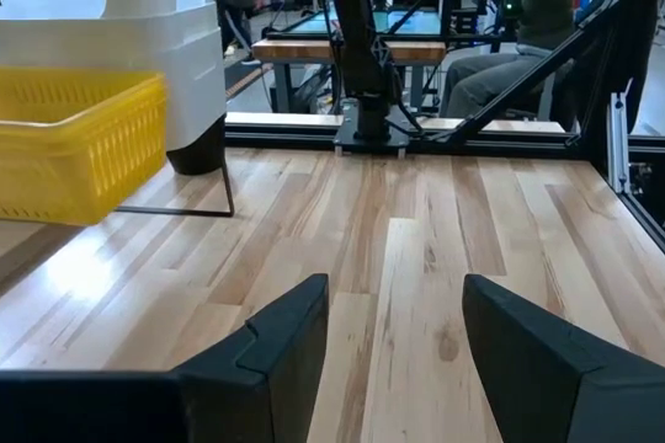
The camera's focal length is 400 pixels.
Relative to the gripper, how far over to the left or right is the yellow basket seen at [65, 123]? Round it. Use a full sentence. In the left-right direction, the yellow basket is displaced from the claw by 0.17 m to the left.
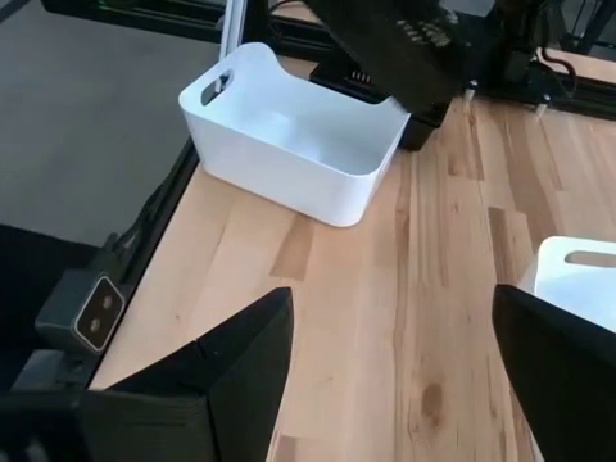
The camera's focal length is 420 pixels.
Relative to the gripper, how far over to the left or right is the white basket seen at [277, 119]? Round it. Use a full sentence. In the left-right direction, the white basket seen at [277, 119] is displaced from the claw by 0.11 m to the left.
